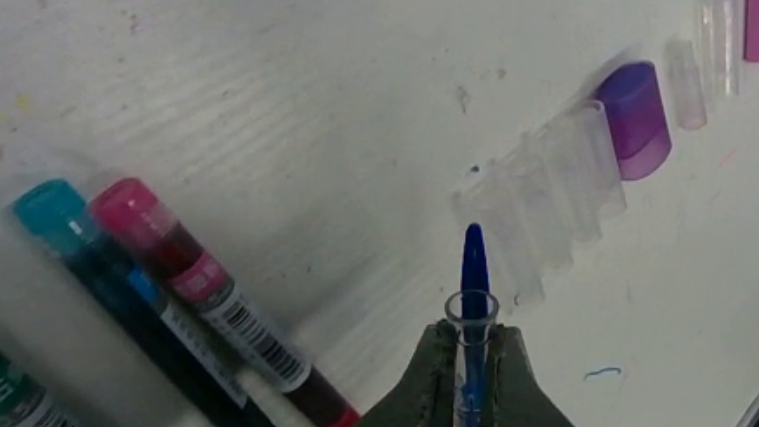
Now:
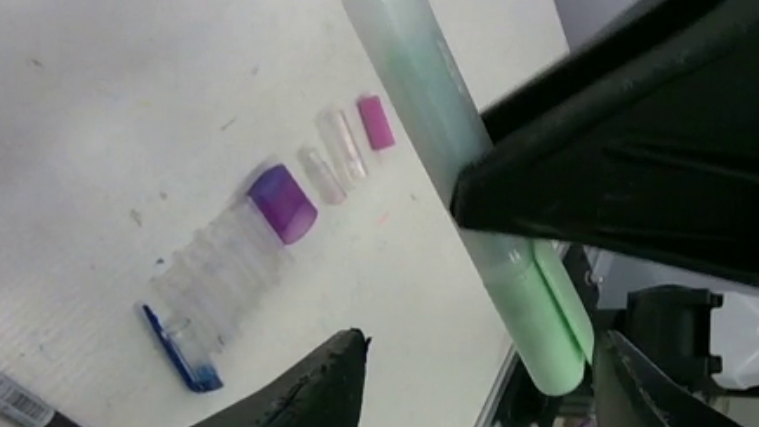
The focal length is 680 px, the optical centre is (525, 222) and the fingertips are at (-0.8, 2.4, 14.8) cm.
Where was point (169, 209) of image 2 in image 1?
[502, 95]
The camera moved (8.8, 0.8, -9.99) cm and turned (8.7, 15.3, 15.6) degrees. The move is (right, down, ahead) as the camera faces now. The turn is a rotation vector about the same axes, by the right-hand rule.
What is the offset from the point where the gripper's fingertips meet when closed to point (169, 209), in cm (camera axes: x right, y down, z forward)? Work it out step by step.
Same point in image 1: (502, 95)
Lens distortion: small
Corrected for the turn = (502, 95) rotated by (-8.7, -15.3, -15.6) degrees = (297, 232)
Disparity in x = 297 - 169 = 128 px
Pixels from centre = 297 - 525 = -228 px
Depth = (focal length * move right - pixels from centre * move ahead) / disparity = (680 * 8.8 - (-228) * (-9.99)) / 128 = (5984 - 2277.72) / 128 = 3706.28 / 128 = 29.0 cm
Right of the camera: about -15.4 cm
Down from the camera: about -0.6 cm
Offset = (right, down, depth) - fingertips = (-15.4, -0.6, 29.0) - (-0.8, 2.4, 14.8) = (-14.6, -3.0, 14.2) cm
Would the fingertips close on that exact spot? no
